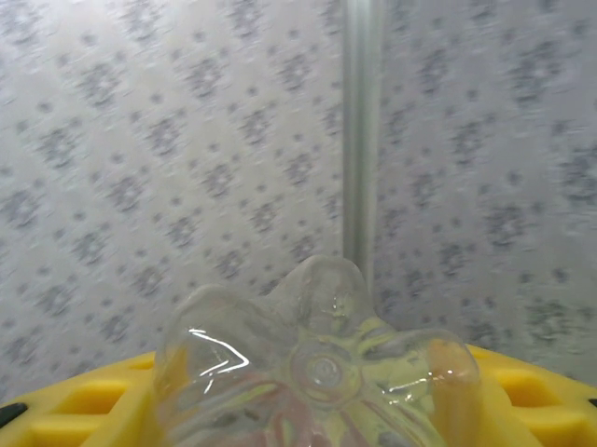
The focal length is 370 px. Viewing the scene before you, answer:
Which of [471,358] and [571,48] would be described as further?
[571,48]

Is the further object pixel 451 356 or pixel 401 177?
pixel 401 177

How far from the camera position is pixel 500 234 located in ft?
1.099

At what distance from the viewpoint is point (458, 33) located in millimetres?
338

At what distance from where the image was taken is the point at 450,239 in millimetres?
400

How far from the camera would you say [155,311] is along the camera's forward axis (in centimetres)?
52.8

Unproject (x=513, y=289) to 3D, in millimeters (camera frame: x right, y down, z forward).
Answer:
(196, 60, 332)

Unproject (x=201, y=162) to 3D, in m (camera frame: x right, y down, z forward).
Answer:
(-0.129, -0.080, 0.475)

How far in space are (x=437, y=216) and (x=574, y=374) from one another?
18.9cm

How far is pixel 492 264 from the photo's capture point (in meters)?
0.350

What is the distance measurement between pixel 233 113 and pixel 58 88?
0.634ft

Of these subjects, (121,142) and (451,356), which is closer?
(451,356)

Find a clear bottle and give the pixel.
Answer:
(317, 386)

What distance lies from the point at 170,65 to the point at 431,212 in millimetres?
349

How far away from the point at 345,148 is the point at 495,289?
0.278m

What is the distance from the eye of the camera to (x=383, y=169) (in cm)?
49.8

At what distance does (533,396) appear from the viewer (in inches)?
2.66

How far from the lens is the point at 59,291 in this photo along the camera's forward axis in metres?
0.471
